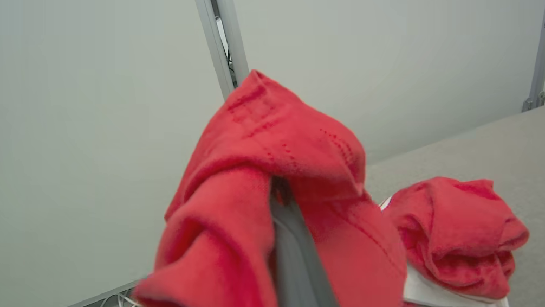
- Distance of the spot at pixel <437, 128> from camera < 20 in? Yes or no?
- No.
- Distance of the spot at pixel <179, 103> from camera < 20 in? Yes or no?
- No.
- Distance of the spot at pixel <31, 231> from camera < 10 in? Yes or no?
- No.
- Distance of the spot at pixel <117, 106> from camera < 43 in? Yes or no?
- Yes.
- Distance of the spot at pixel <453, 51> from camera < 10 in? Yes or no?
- No.
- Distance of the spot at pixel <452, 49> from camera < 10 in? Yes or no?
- No.
